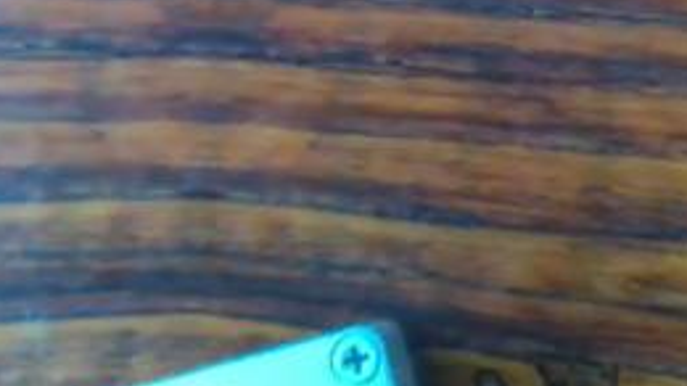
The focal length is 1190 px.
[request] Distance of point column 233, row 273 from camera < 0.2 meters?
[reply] no
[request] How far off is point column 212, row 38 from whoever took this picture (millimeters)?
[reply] 375 millimeters
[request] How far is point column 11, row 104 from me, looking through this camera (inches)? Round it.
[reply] 15 inches
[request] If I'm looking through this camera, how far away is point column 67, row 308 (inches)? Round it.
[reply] 15 inches
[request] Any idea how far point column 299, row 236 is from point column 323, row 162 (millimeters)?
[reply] 24 millimeters
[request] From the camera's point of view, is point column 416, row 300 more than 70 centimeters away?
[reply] no
